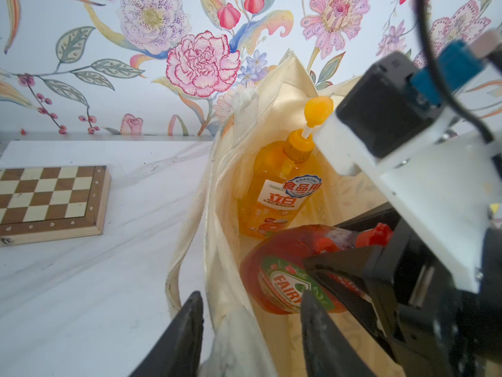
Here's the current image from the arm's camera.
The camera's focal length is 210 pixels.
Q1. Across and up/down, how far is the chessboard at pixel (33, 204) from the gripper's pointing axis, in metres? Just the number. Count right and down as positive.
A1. -0.346, 0.090

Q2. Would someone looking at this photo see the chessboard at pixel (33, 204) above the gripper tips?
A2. yes

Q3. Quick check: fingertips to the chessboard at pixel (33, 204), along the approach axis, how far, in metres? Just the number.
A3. 0.219

